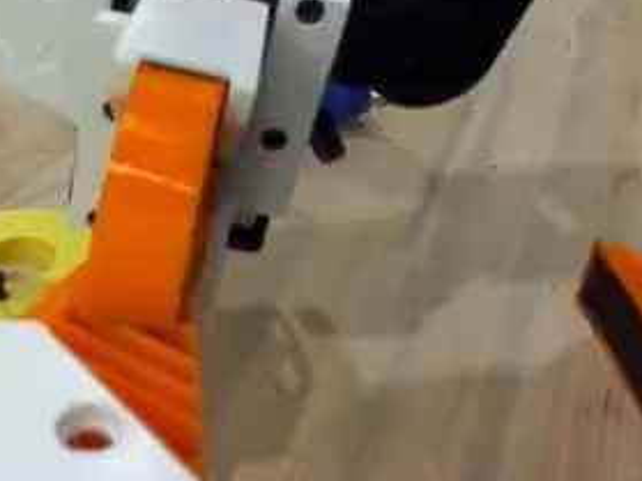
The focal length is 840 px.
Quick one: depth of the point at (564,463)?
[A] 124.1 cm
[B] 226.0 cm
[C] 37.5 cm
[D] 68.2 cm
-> C
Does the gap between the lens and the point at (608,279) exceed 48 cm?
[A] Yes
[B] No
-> B
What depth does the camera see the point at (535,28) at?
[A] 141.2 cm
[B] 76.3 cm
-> B
